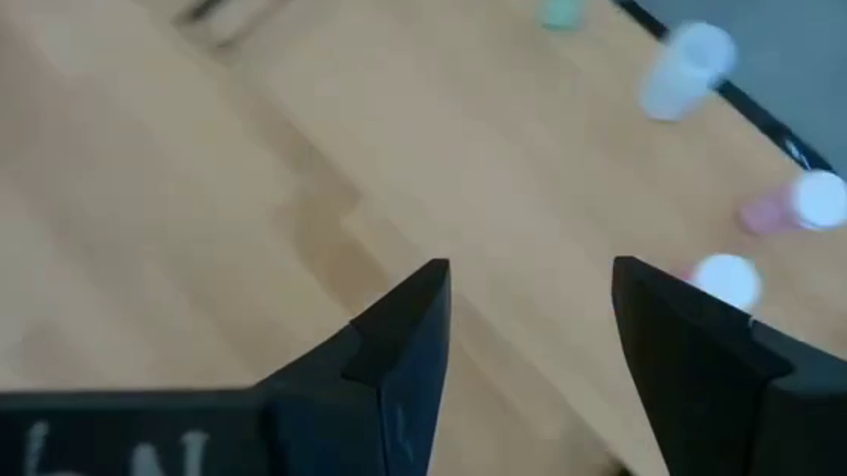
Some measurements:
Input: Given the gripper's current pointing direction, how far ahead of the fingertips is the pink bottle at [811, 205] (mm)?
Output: Something like 116 mm.
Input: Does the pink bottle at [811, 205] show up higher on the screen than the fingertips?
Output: Yes.
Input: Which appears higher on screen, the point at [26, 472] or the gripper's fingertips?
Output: In the photo, the gripper's fingertips appear higher than the point at [26, 472].
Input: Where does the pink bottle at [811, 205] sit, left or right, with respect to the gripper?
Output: Hmm, right.
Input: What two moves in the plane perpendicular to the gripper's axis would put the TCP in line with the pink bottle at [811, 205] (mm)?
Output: The gripper should go 140 mm to the right and 27 mm down.
